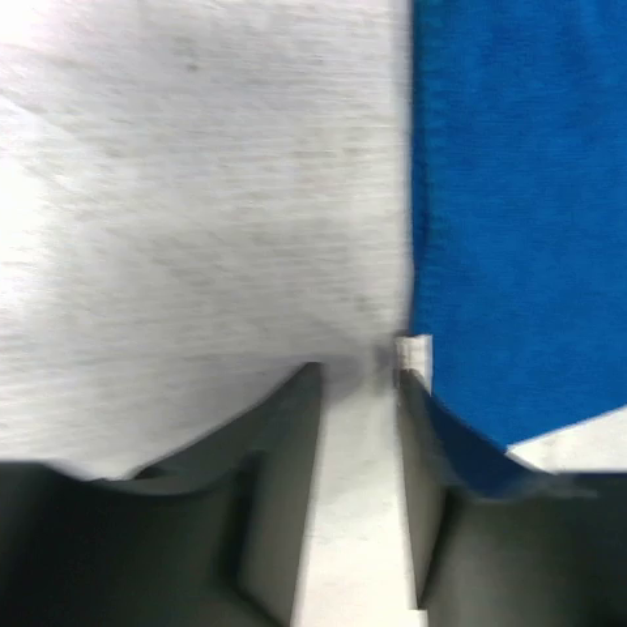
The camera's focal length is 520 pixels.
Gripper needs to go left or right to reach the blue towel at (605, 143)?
right
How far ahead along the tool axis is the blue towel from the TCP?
5.7 centimeters
